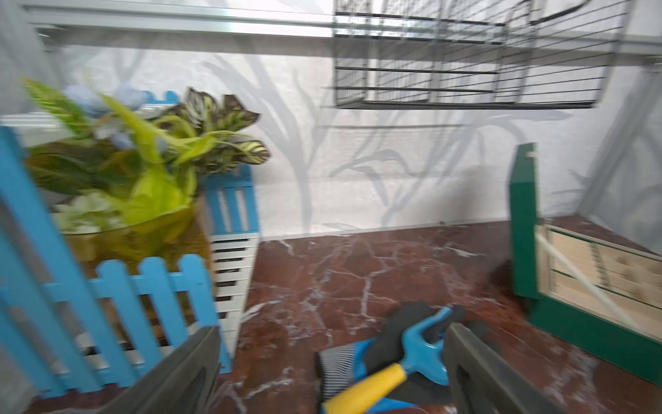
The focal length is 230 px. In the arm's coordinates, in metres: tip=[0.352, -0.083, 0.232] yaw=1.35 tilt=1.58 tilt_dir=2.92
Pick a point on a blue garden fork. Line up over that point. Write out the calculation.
Blue garden fork: pixel (419, 344)
Going straight down, the gripper lands: below the picture
Error right in the picture ≈ 0.123 m
Error up in the picture ≈ 0.134 m
Picture right, in the arm's axes = (cos(yaw), sin(yaw)) = (cos(1.35), sin(1.35)) = (0.219, 0.976)
Picture up, in the arm's axes = (-sin(yaw), cos(yaw)) = (-0.976, 0.219)
Move = error right × picture right + error up × picture up = 0.123 × (0.219, 0.976) + 0.134 × (-0.976, 0.219) = (-0.104, 0.149) m
New position = tip + move = (0.352, -0.083) + (-0.104, 0.149) = (0.248, 0.066) m
Distance to move = √((-0.104)² + 0.149²) = 0.182 m
Already lined up (within 0.02 m)? 0.182 ≥ 0.02, so no
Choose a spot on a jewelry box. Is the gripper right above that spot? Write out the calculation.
Jewelry box: pixel (587, 333)
Going straight down, the gripper lands: below the picture
Error right in the picture ≈ 0.356 m
Error up in the picture ≈ 0.148 m
Picture right, in the arm's axes = (cos(yaw), sin(yaw)) = (cos(1.35), sin(1.35)) = (0.219, 0.976)
Picture up, in the arm's axes = (-sin(yaw), cos(yaw)) = (-0.976, 0.219)
Move = error right × picture right + error up × picture up = 0.356 × (0.219, 0.976) + 0.148 × (-0.976, 0.219) = (-0.066, 0.380) m
New position = tip + move = (0.352, -0.083) + (-0.066, 0.380) = (0.286, 0.297) m
Distance to move = √((-0.066)² + 0.380²) = 0.386 m
Lined up (within 0.02 m)? 0.386 ≥ 0.02, so no
